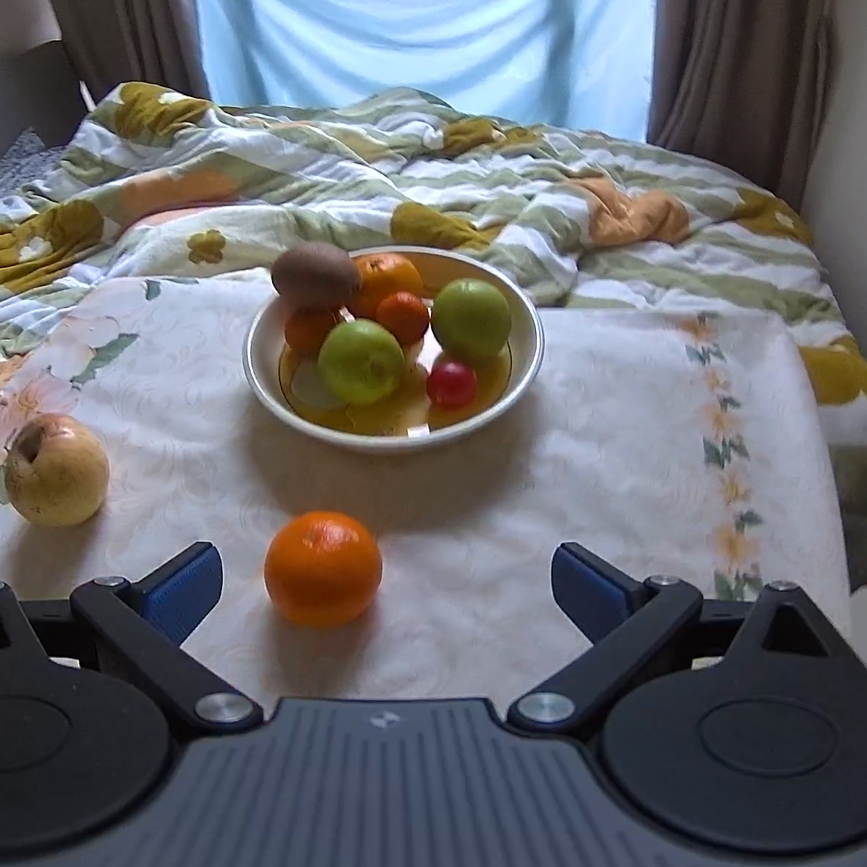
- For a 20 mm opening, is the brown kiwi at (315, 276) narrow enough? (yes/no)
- no
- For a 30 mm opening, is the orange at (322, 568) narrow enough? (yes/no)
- no
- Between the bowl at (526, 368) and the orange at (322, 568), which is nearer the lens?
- Between the orange at (322, 568) and the bowl at (526, 368), the one that comes first in depth is the orange.
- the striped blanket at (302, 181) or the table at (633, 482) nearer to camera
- Comparing how far the striped blanket at (302, 181) and the table at (633, 482) are from the camera, the nearer is the table.
